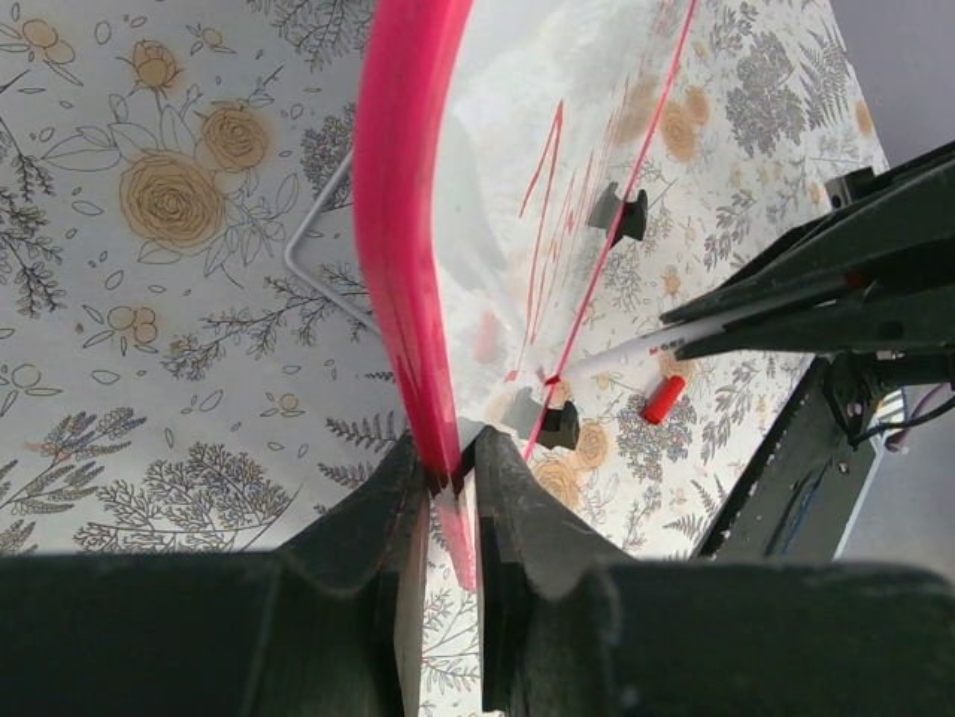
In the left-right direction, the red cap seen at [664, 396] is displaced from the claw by 13.0 cm to the right.
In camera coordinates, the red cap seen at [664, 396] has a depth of 41.8 cm.
